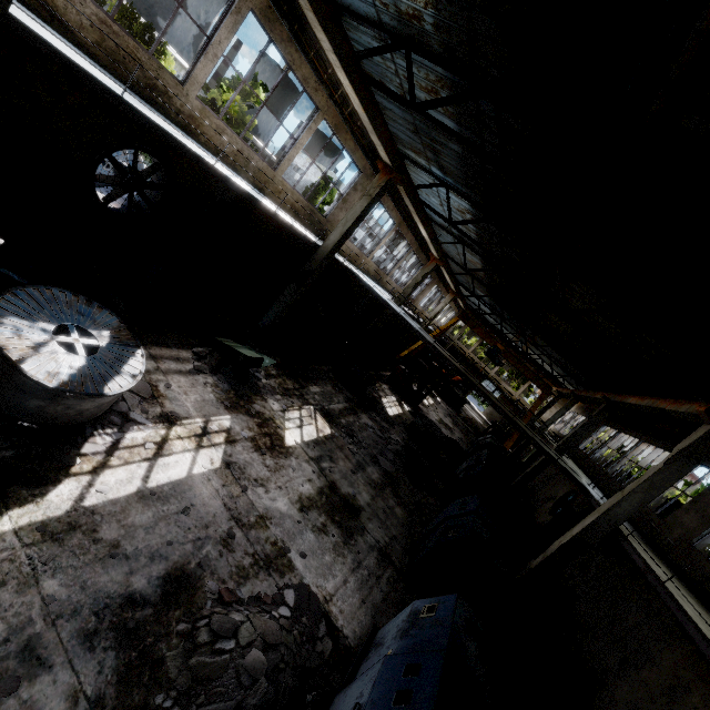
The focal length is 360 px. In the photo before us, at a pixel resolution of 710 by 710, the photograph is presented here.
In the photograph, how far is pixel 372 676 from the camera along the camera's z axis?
466 centimetres

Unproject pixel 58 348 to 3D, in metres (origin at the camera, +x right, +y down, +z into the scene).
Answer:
(-4.27, -0.09, 5.11)

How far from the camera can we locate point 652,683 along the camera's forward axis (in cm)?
842

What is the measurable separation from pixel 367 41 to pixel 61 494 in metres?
13.2

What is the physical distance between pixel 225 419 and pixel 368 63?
1201 centimetres

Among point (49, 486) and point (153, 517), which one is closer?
point (49, 486)

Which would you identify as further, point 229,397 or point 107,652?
point 229,397

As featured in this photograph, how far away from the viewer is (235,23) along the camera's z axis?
912cm

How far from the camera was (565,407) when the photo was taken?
87.3 feet

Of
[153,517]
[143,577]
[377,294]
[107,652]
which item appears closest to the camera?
[107,652]

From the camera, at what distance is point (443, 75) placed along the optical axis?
9.23 meters

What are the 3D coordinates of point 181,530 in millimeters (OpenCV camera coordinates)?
(-2642, 2676, 5402)

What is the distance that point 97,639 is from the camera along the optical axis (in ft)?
12.5

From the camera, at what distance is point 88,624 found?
385 cm

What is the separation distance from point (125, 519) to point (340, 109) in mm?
14076

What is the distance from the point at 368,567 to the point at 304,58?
14.2 meters

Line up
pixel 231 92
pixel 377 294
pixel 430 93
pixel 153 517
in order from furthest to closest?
1. pixel 231 92
2. pixel 377 294
3. pixel 430 93
4. pixel 153 517

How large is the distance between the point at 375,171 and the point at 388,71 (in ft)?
18.6

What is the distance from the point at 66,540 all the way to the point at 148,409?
2813 mm

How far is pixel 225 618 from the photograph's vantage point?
4.59 metres

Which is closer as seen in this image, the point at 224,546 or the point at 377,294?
the point at 224,546

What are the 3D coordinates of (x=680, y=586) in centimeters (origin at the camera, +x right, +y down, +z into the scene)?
(803, 571, 876)

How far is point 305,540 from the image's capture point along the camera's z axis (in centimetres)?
705
